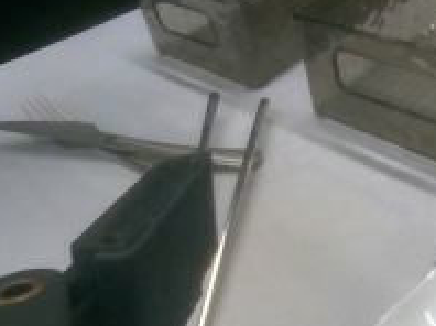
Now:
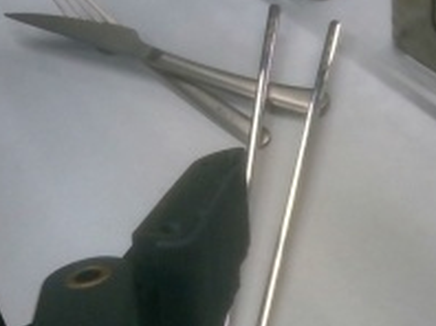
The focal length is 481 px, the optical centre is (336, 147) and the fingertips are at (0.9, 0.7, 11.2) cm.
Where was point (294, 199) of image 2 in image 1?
[228, 235]
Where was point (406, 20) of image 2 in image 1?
[321, 89]
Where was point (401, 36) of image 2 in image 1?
[321, 104]
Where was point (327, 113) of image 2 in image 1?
[259, 167]
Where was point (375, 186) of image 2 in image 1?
[302, 213]
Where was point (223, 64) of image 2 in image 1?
[170, 141]
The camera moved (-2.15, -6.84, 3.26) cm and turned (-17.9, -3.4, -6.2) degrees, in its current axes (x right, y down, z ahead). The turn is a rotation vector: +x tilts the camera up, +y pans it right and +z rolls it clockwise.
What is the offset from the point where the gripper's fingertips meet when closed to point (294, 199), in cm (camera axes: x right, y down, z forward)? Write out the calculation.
Same point in image 1: (228, 235)
Lens distortion: small
Corrected for the turn = (228, 235) rotated by (17.9, 3.4, 6.2) degrees = (258, 73)
Shift in y = 73 - 199 = -126 px
Pixels from centre = 73 - 147 = -74 px
Depth = (focal length × move down - pixels from centre × move ahead) / shift = (481 × (-6.84) - (-74) × 3.26) / (-126) = (-3290.04 - (-241.24)) / (-126) = -3048.8 / (-126) = 24.2 cm
Right of the camera = (x - centre x) × depth / focal length = (294 - 336) × 24.2 / 481 = -2.1 cm
Down from the camera = (y - centre y) × depth / focal length = (199 - 147) × 24.2 / 481 = 2.6 cm
From the fingertips = (right, down, depth) - fingertips = (-2.1, 2.6, 24.2) - (0.9, 0.7, 11.2) = (-3.0, 1.9, 13.0) cm
If I closed now, would that point be between the fingertips? no
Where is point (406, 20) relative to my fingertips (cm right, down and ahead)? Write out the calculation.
Same point in image 1: (321, 89)
Lens distortion: small
Corrected for the turn = (321, 89) rotated by (17.9, 3.4, 6.2) degrees = (365, -75)
Shift in y = -75 - 20 = -95 px
Pixels from centre = -75 - 147 = -222 px
Depth = (focal length × move down - pixels from centre × move ahead) / shift = (481 × (-6.84) - (-222) × 3.26) / (-95) = (-3290.04 - (-723.72)) / (-95) = -2566.32 / (-95) = 27.0 cm
Right of the camera = (x - centre x) × depth / focal length = (406 - 336) × 27.0 / 481 = 3.9 cm
Down from the camera = (y - centre y) × depth / focal length = (20 - 147) × 27.0 / 481 = -7.1 cm
From the fingertips = (right, down, depth) - fingertips = (3.9, -7.1, 27.0) - (0.9, 0.7, 11.2) = (3.0, -7.8, 15.8) cm
If I closed now, would that point be between the fingertips? no
